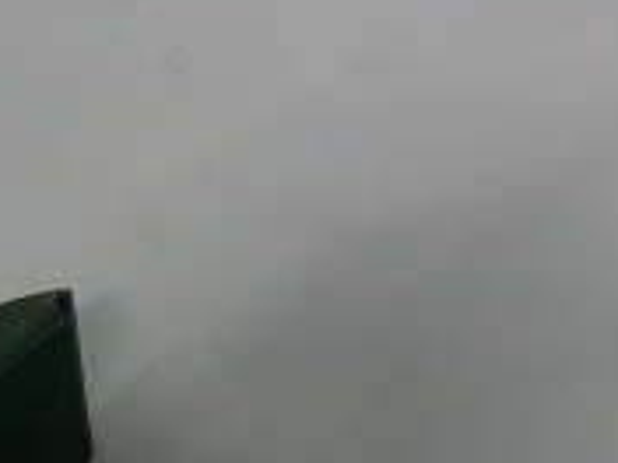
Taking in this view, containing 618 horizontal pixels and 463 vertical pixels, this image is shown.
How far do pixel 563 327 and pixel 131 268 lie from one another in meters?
0.064

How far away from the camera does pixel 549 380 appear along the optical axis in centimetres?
10.1

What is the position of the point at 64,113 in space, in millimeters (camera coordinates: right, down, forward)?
(-40, -19, 131)

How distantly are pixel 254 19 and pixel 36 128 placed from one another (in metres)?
0.042

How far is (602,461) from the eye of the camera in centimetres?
9.5

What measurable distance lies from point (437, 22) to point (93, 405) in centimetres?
8.5

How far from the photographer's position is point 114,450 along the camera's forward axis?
0.333 feet

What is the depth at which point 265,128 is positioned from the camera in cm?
12.6

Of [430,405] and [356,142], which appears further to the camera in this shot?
[356,142]

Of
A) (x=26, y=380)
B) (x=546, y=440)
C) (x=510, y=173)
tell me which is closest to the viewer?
(x=26, y=380)

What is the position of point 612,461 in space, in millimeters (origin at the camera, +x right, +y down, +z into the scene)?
(40, 30, 95)

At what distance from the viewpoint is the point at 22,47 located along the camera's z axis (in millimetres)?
140

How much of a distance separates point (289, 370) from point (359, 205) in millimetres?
28

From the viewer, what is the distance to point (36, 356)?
0.076m

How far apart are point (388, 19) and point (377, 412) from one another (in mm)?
72

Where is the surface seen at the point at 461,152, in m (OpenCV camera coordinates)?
(0.025, -0.013, 0.121)

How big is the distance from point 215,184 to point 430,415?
1.94 inches

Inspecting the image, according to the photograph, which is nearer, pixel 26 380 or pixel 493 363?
pixel 26 380

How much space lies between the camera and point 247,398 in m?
0.104

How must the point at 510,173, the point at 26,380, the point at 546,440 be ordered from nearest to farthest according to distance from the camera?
the point at 26,380 < the point at 546,440 < the point at 510,173

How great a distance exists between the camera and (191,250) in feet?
0.380

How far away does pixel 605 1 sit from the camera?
135 millimetres

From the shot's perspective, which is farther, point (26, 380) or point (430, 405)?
point (430, 405)
